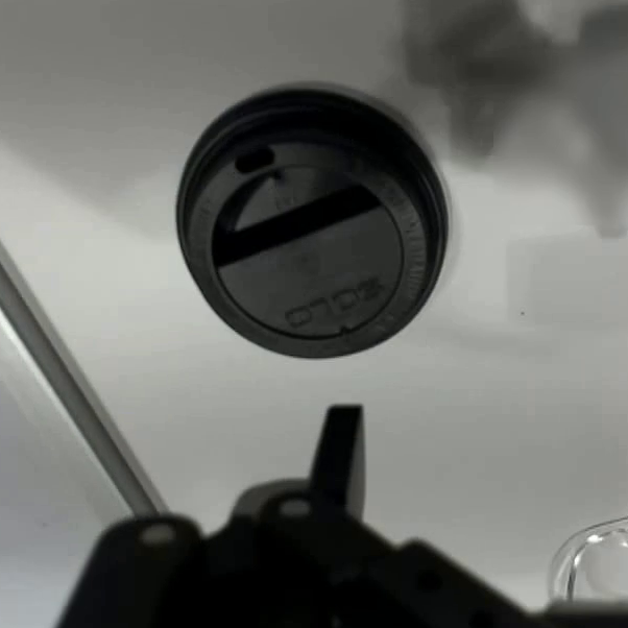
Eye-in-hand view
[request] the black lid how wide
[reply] 7.4 cm.
